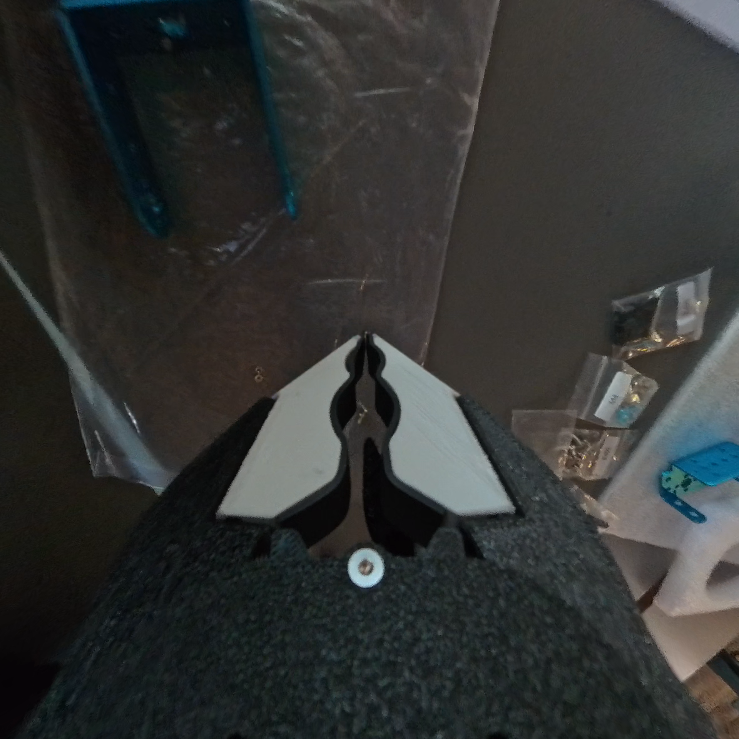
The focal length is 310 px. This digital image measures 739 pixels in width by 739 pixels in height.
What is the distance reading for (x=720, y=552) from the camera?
9.32 inches

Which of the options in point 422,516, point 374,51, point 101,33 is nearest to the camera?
point 422,516

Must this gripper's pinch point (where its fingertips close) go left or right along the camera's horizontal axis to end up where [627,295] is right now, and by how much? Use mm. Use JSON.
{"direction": "right", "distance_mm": 148}

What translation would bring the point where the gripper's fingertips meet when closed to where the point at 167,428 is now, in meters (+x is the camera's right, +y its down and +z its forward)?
(-0.108, 0.047, 0.014)

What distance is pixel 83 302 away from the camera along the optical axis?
0.462 feet

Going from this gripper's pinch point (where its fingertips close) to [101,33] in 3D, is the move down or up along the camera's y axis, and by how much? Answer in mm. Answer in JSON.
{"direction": "up", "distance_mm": 96}

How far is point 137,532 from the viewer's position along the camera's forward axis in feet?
0.209

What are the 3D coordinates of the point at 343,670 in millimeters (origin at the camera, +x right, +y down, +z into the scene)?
(-3, 40, 41)

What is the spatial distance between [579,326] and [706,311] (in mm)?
83

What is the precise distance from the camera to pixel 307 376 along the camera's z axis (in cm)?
10.5

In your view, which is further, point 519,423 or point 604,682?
point 519,423

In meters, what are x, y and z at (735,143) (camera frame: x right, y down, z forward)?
(0.183, -0.113, 0.155)

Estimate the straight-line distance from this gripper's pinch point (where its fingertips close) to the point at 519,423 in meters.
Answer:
0.116

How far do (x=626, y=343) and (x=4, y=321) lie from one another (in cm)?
31.9

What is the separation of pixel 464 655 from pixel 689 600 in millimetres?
365

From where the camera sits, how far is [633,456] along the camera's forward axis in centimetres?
21.8

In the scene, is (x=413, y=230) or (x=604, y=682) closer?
(x=604, y=682)

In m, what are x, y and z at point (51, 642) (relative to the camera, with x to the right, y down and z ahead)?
(-0.212, 0.182, 0.207)

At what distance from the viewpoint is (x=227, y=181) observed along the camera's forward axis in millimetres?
133

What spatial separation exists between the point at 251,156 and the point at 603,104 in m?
0.160

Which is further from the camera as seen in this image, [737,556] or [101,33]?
[737,556]

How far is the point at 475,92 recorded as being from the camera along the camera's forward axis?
0.134m

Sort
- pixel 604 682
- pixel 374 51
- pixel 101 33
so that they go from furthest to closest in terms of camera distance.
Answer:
pixel 374 51 → pixel 101 33 → pixel 604 682

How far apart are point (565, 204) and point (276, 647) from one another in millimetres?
199

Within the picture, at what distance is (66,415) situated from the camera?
15.7 cm

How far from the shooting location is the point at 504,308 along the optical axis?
0.557 feet

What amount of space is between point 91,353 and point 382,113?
173 millimetres
